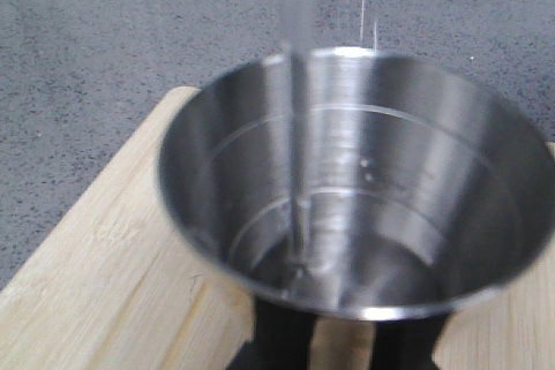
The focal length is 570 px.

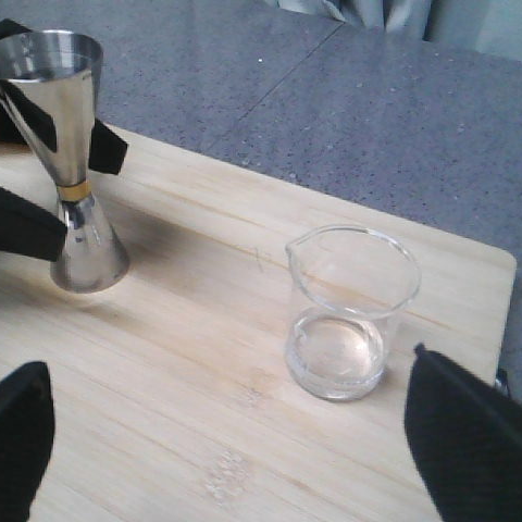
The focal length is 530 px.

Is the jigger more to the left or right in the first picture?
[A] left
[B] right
[B]
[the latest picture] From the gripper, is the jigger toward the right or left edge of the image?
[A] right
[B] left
[B]
